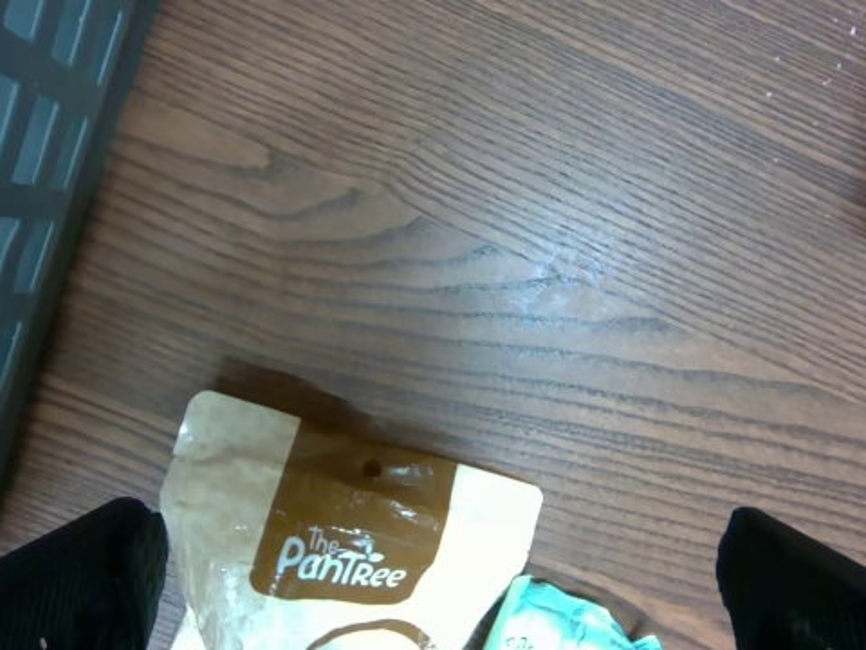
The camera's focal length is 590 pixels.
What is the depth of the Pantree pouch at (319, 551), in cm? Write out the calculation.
Real size ≈ 14.3 cm
Edges: (161, 506), (494, 602)
Size in pixels = sqrt((494 - 161)^2 + (602 - 506)^2) = 347 px
Distance from the camera = focal length * real size / size in pixels = 590 * 14.3 / 347 = 24.3 cm
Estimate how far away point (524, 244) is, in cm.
25.3
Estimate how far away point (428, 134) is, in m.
0.246
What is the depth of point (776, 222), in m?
0.259
